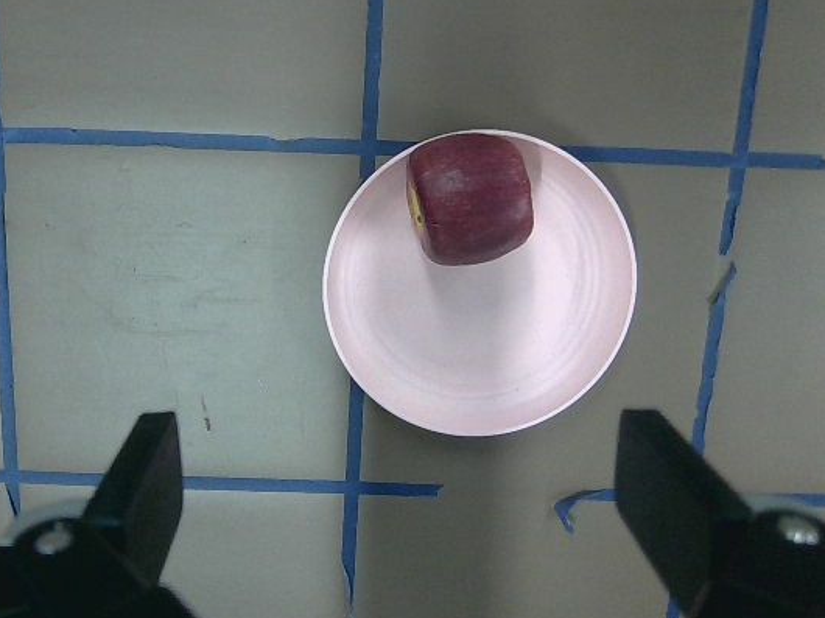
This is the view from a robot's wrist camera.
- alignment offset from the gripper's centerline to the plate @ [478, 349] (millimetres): right by 72, down by 94
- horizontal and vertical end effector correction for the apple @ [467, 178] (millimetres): right by 50, up by 29
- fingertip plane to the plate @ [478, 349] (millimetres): 320
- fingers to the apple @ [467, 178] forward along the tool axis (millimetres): 249
